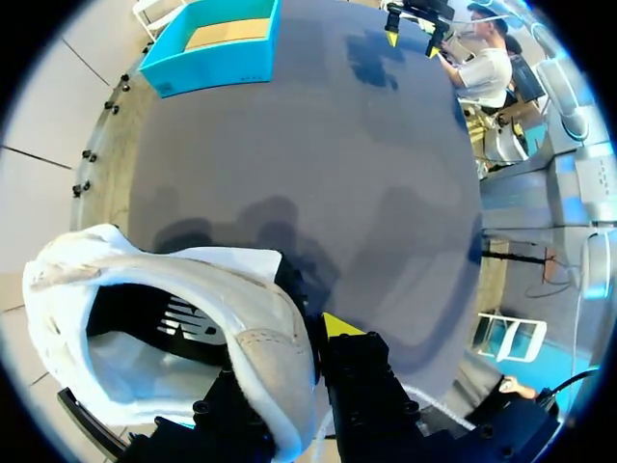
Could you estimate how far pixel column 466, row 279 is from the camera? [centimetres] Around 45.5 centimetres.
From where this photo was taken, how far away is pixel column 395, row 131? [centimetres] Close to 42.2 centimetres.
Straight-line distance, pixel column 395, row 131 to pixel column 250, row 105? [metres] Around 0.352 metres.
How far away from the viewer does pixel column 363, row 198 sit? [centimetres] Depth: 41.1 centimetres.
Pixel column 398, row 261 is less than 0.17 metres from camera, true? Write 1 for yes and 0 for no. 0
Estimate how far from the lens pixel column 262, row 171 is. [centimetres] I'd estimate 38.5 centimetres.
